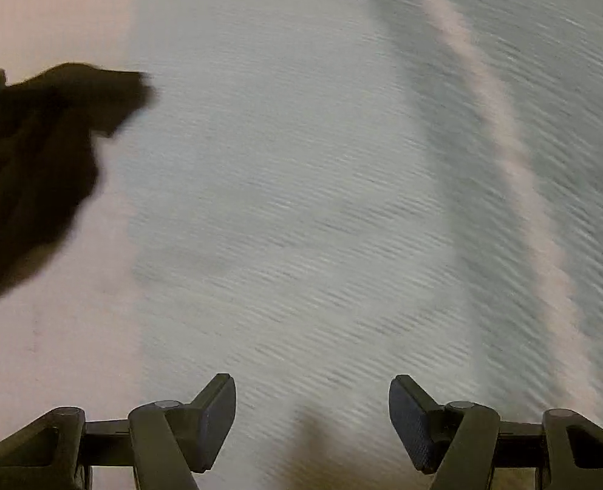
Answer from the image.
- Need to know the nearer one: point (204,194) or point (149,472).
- point (149,472)
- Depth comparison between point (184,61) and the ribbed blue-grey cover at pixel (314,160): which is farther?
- point (184,61)
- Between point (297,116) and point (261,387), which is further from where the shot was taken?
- point (297,116)
